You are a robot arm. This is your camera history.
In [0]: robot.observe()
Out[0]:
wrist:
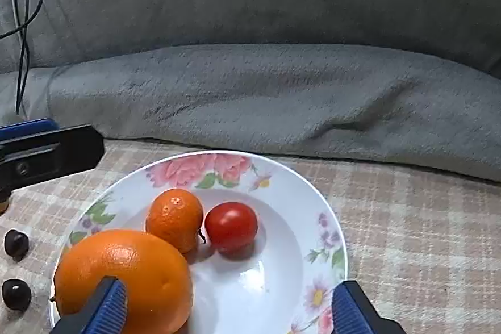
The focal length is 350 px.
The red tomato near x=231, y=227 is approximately 0.033 m in width.
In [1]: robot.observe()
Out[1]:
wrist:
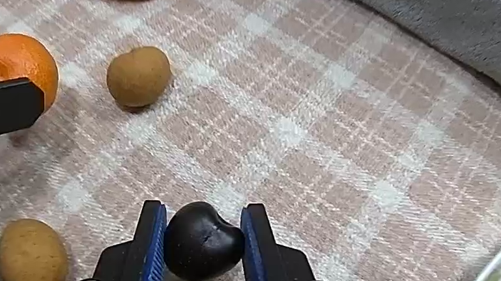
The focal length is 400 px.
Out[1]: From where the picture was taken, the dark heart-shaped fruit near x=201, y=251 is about 0.110 m away.
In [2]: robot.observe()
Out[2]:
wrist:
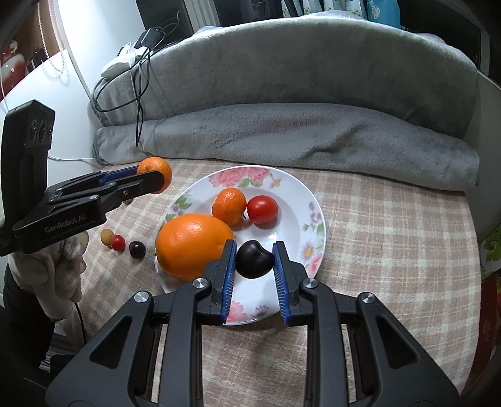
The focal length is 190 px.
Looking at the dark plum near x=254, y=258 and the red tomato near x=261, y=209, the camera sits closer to the dark plum.
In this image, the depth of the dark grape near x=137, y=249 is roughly 0.215 m.
